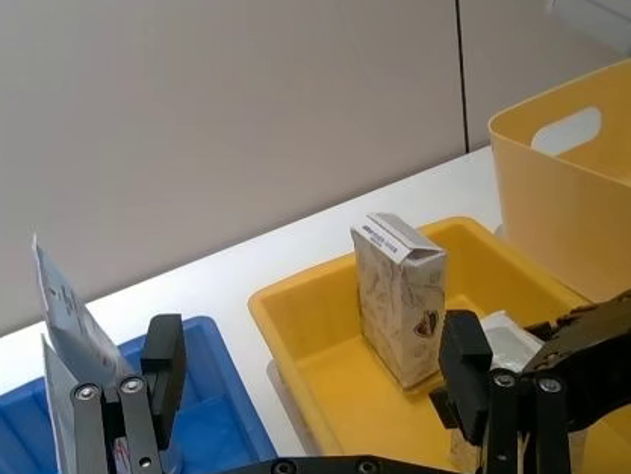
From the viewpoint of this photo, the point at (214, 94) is 55.4 cm away.
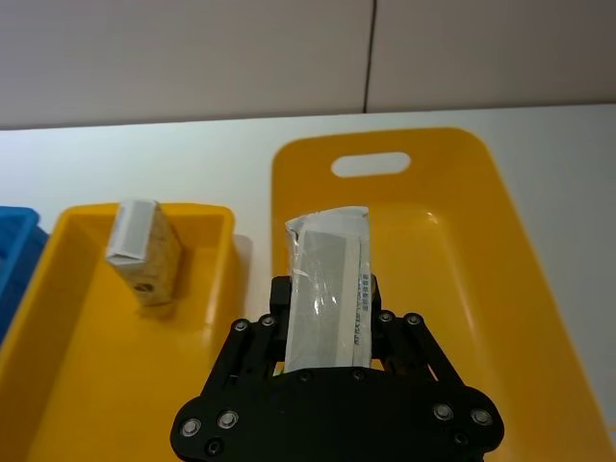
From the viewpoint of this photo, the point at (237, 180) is 48.8 cm away.
